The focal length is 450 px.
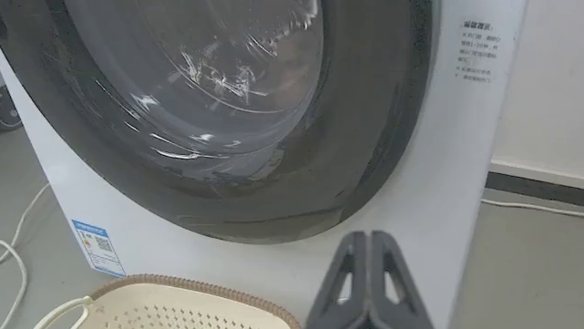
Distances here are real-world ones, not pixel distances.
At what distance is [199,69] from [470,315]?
54.2 cm

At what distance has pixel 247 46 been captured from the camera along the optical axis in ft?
1.66

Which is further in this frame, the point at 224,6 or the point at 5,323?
the point at 5,323

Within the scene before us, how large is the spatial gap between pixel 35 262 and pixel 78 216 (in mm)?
230

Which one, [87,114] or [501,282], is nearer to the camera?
[87,114]

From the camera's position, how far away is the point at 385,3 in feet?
1.10

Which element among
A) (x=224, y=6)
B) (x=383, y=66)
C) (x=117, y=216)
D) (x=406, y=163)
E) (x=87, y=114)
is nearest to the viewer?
(x=383, y=66)

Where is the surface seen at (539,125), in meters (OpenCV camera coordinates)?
(0.488, -0.084, 0.846)

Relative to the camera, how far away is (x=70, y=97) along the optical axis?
0.57 metres

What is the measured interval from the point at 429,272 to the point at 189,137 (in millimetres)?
322

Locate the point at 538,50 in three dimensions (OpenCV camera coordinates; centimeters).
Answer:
(44.6, -20.9, 79.9)

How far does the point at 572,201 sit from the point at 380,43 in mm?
756

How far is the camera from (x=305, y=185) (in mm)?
443

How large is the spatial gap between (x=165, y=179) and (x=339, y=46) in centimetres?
26.8

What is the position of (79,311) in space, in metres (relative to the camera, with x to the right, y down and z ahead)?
(-0.361, 0.251, 0.790)

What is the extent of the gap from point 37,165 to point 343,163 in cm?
101.6

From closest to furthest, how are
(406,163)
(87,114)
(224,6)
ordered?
(406,163), (224,6), (87,114)

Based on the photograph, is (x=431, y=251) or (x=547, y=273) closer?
(x=431, y=251)

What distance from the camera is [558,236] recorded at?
2.645 ft

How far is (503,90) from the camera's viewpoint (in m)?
0.37

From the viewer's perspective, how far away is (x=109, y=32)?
22.72 inches

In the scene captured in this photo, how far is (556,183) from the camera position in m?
0.87

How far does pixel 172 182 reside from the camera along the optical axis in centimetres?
53.6
